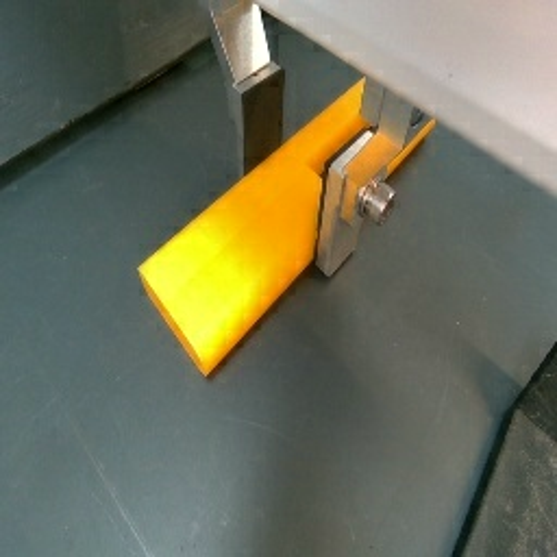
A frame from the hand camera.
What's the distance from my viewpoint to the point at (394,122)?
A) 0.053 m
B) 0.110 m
B

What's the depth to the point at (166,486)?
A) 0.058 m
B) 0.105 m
B

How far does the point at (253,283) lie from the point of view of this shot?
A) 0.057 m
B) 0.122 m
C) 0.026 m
B

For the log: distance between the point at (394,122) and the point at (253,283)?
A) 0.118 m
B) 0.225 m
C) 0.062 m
C

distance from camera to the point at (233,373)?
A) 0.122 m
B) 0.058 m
A

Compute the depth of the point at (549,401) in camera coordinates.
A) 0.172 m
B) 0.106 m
B

